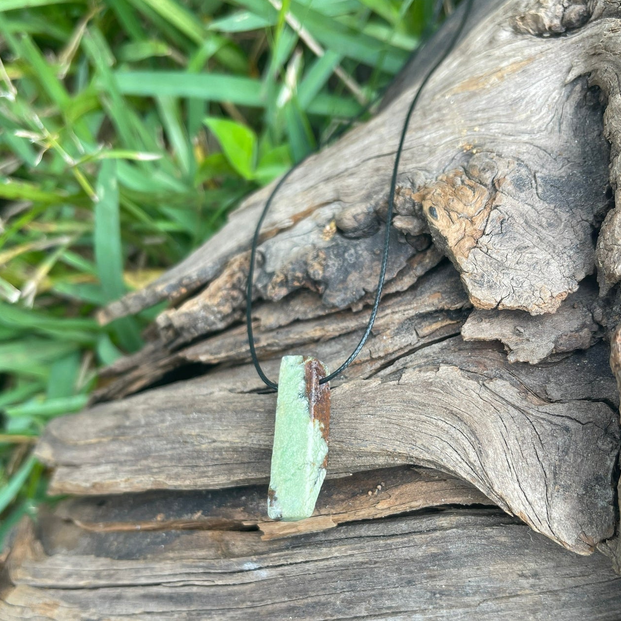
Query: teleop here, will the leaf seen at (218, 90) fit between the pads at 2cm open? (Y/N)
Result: Y.
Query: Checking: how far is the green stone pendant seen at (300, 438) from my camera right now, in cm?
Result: 20.2cm.
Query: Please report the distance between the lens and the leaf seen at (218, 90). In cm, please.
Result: 28.3cm.
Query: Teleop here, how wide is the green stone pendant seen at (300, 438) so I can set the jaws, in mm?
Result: 13mm.
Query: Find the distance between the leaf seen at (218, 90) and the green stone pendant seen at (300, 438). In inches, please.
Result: 5.2in.
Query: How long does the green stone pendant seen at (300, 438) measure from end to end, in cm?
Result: 3.9cm.
